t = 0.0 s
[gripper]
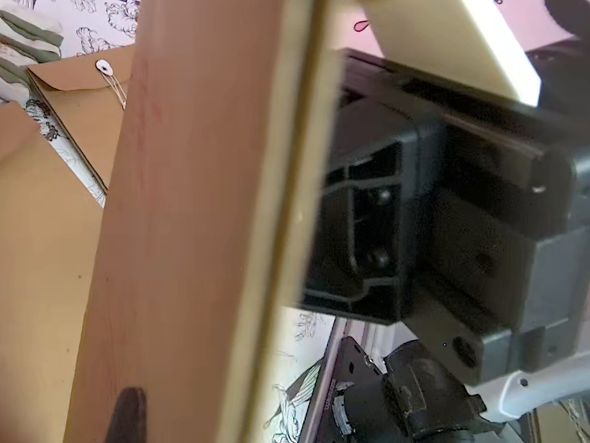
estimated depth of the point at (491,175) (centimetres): 13.9
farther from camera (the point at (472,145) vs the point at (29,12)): point at (29,12)
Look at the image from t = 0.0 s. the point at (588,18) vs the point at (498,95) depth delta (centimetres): 3.8
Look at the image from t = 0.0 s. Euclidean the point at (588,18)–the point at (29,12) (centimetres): 51.8
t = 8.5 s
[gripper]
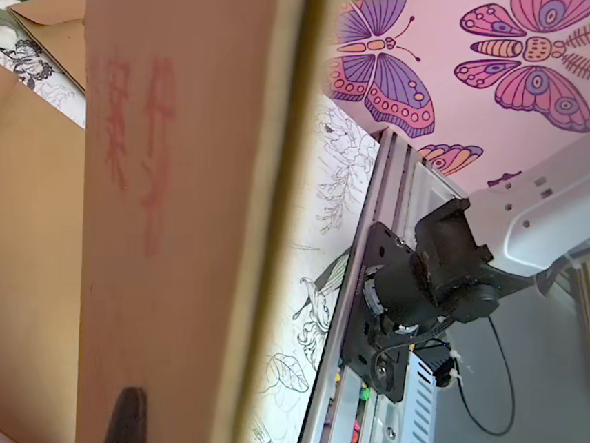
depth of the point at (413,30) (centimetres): 72.3
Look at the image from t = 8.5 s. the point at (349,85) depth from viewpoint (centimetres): 79.7
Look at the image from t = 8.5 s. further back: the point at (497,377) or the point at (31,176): point at (497,377)
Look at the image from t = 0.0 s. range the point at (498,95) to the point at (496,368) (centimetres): 6.9
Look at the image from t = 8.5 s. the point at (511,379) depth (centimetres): 70.4
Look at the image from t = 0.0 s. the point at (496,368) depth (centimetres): 15.3
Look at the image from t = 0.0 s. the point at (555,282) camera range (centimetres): 14.3
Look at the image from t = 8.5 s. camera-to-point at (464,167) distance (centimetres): 84.2
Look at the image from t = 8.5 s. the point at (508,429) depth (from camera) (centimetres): 65.2
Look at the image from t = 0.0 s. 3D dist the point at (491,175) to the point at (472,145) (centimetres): 0.8
